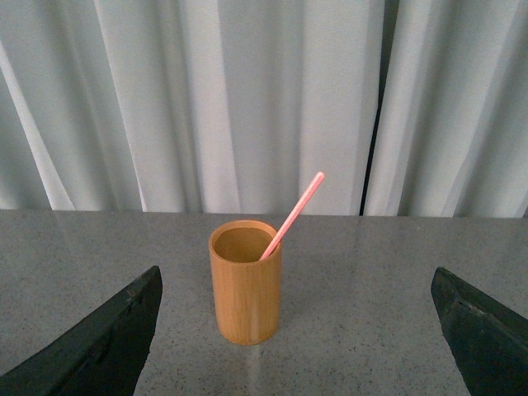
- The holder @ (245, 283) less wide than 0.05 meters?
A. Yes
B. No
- B.
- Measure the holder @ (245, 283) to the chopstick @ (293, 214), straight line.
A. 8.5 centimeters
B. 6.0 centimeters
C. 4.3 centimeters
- A.
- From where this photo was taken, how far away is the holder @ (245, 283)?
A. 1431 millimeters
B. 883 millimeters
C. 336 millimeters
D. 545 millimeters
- C.
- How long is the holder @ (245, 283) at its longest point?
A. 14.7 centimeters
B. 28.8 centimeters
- A.
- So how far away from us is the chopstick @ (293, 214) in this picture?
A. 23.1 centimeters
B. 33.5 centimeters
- B.
